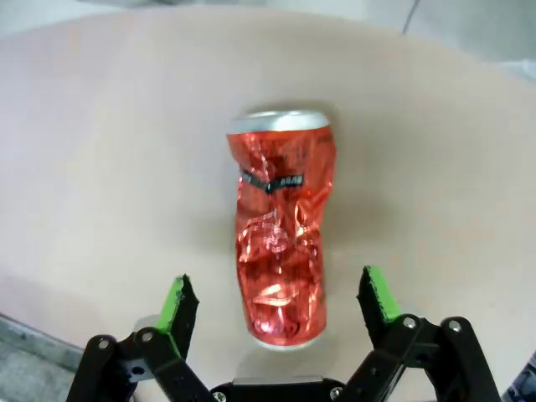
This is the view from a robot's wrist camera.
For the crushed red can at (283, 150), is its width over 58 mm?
no
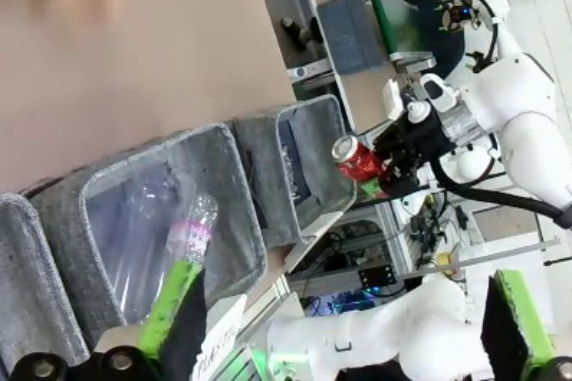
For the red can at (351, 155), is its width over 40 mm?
yes
